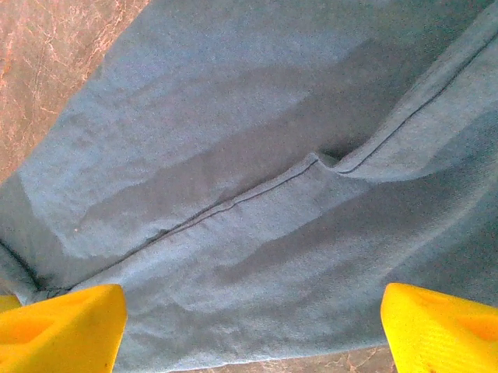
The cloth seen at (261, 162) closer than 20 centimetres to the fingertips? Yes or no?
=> Yes
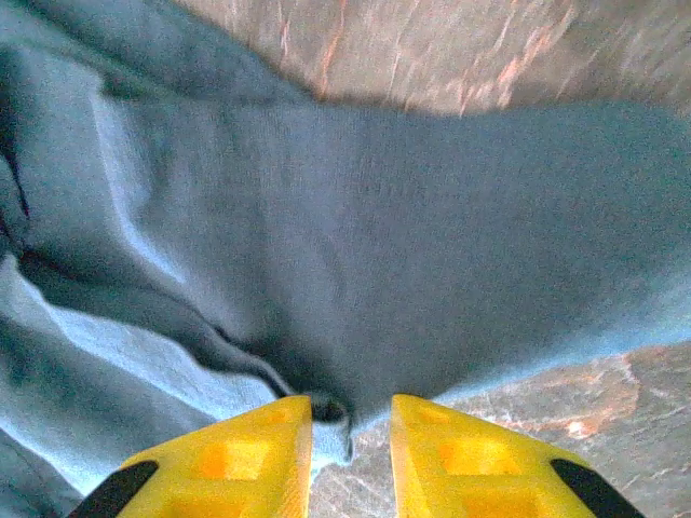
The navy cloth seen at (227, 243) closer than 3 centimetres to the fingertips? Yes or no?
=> No
